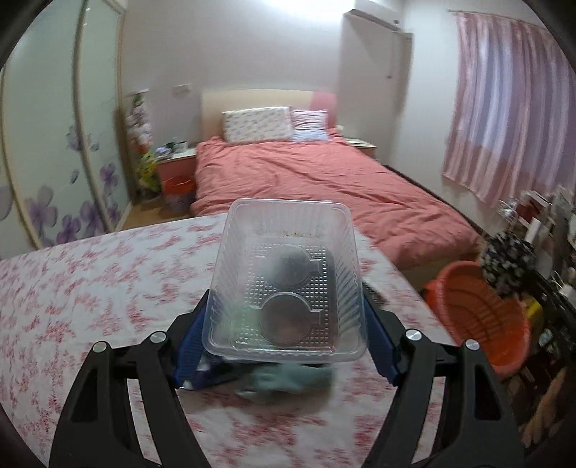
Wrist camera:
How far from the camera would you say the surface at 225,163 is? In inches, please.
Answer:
About 58.6 in.
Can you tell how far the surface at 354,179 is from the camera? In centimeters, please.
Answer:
About 137.3 cm.
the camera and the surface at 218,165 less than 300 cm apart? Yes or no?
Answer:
Yes.
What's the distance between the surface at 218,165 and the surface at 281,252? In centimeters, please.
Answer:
About 148.2 cm.
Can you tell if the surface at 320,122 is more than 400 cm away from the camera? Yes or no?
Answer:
No.
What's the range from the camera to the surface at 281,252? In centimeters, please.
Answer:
About 14.8 cm.
